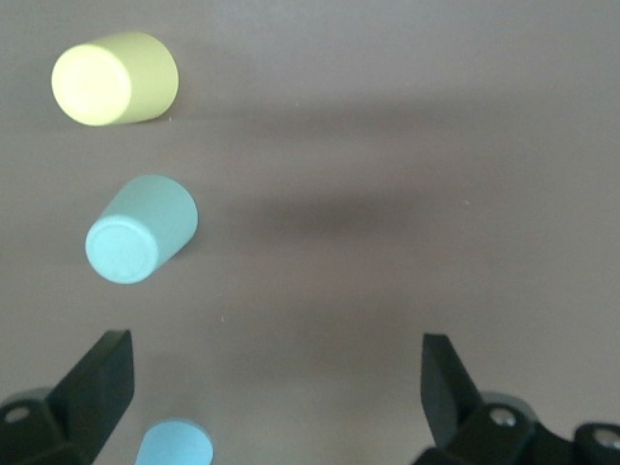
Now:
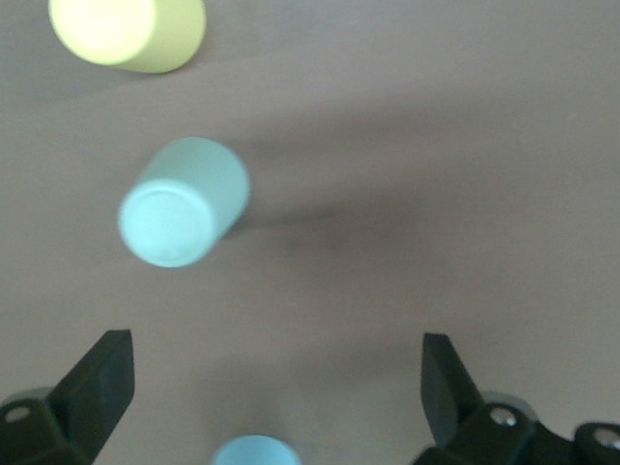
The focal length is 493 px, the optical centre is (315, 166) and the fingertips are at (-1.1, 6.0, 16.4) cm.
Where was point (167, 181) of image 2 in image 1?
[125, 218]
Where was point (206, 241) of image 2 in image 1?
[151, 266]
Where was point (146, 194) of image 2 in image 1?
[107, 225]
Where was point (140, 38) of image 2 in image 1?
[117, 110]
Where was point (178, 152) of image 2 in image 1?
[141, 188]
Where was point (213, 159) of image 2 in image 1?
[167, 199]
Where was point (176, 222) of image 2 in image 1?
[128, 250]
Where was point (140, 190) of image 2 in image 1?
[103, 221]
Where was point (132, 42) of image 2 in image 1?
[111, 112]
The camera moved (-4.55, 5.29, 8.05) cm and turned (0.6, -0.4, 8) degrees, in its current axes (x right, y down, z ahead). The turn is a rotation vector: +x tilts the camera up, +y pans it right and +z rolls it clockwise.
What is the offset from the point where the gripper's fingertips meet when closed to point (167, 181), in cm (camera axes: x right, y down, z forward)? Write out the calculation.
Match in image 1: (125, 218)
Lens distortion: small
Without the rotation = (125, 218) rotated by (-0.6, 0.4, -8) degrees = (138, 249)
Parallax in y = 249 − 181 = 68 px
Pixels from centre = 249 − 166 = 83 px
Depth = (focal length × move down − pixels from centre × move ahead) / parallax = (493 × 5.29 − 83 × 8.05) / 68 = (2607.97 − 668.15) / 68 = 1939.82 / 68 = 28.5 cm
Right of the camera = (x − centre x) × depth / focal length = (167 − 315) × 28.5 / 493 = -8.6 cm
Down from the camera = (y − centre y) × depth / focal length = (181 − 166) × 28.5 / 493 = 0.9 cm
From the fingertips = (right, down, depth) − fingertips = (-8.6, 0.9, 28.5) − (-1.1, 6.0, 16.4) = (-7.5, -5.1, 12.1) cm
Between the fingers? no
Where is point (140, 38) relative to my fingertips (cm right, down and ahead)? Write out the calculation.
Match in image 1: (117, 110)
Lens distortion: small
Without the rotation = (117, 110) rotated by (-0.6, 0.4, -8) degrees = (116, 143)
Parallax in y = 143 − 38 = 105 px
Pixels from centre = 143 − 166 = -23 px
Depth = (focal length × move down − pixels from centre × move ahead) / parallax = (493 × 5.29 − (-23) × 8.05) / 105 = (2607.97 − (-185.15)) / 105 = 2793.12 / 105 = 26.6 cm
Right of the camera = (x − centre x) × depth / focal length = (140 − 315) × 26.6 / 493 = -9.4 cm
Down from the camera = (y − centre y) × depth / focal length = (38 − 166) × 26.6 / 493 = -6.9 cm
From the fingertips = (right, down, depth) − fingertips = (-9.4, -6.9, 26.6) − (-1.1, 6.0, 16.4) = (-8.3, -12.9, 10.2) cm
Between the fingers? no
